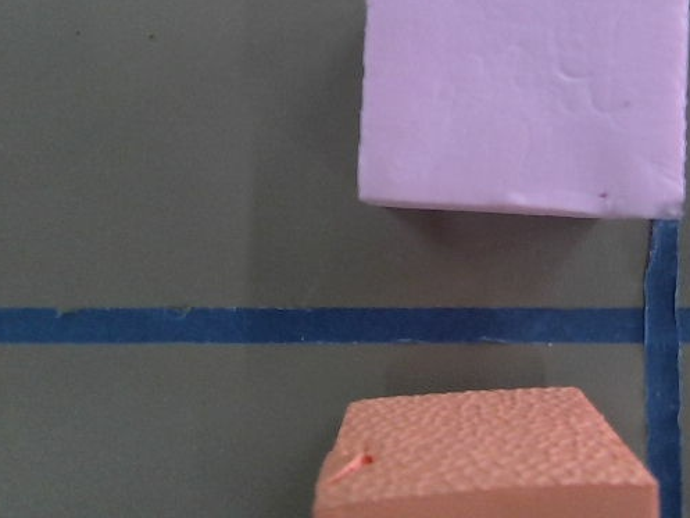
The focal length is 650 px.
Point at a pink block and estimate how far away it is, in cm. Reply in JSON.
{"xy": [525, 71], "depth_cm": 12.3}
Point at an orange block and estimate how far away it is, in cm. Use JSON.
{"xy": [487, 453], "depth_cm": 12.4}
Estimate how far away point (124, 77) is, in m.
0.181
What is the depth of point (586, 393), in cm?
17.8
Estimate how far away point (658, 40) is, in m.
0.124
